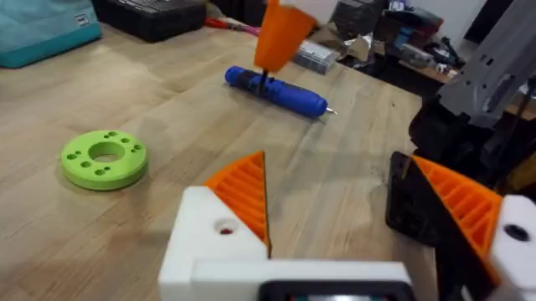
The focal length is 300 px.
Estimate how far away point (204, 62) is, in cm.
65.9
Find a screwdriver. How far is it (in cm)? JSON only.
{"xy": [281, 93], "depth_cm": 57.1}
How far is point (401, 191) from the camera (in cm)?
44.5
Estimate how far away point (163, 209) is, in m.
0.335
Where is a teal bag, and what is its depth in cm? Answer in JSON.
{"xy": [47, 26], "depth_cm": 49.5}
